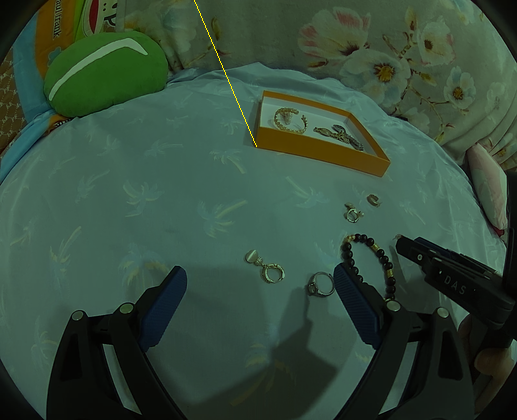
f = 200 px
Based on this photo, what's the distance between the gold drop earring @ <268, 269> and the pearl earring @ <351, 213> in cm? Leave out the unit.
11.9

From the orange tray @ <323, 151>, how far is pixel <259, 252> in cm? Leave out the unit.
17.3

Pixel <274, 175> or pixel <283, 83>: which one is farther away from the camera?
pixel <283, 83>

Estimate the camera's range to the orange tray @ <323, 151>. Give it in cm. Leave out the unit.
25.0

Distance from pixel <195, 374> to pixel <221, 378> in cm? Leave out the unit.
1.5

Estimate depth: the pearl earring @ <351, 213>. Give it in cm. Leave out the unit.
19.9

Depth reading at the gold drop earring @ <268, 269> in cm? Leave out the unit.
13.9

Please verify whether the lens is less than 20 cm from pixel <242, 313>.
yes

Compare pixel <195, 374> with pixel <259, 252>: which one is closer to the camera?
pixel <195, 374>

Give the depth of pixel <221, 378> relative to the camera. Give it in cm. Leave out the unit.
8.2

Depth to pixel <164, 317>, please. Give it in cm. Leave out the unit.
7.7

